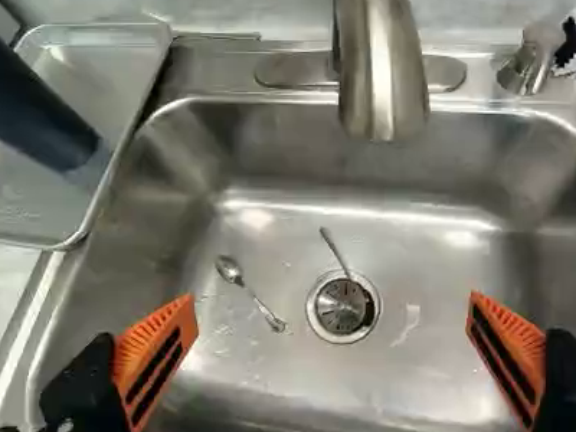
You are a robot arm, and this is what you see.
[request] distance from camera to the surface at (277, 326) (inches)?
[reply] 21.4 inches
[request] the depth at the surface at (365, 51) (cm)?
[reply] 17.6 centimetres
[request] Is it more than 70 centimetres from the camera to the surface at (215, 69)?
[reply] no
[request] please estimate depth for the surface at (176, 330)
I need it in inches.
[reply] 6.6 inches
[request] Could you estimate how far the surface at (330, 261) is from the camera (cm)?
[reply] 56.5 centimetres
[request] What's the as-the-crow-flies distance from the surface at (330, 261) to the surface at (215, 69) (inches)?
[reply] 13.0 inches
